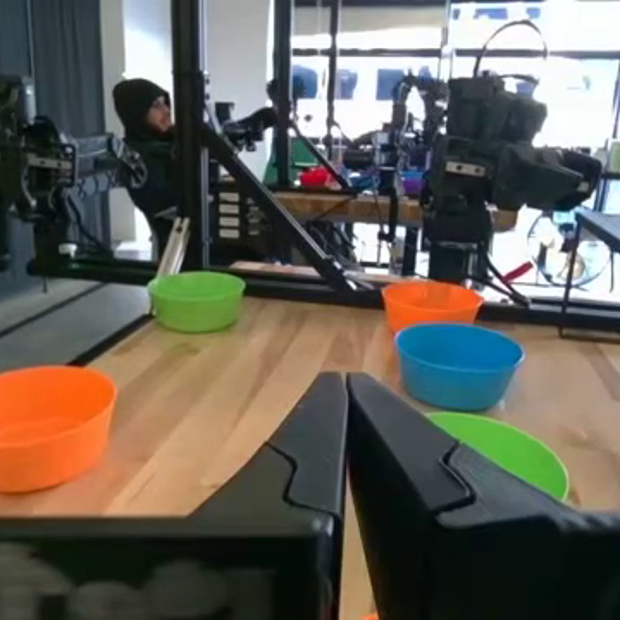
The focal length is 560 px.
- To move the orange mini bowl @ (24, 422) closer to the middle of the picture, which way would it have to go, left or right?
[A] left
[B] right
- [B]
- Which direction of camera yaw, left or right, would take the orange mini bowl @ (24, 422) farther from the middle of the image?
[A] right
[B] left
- [A]
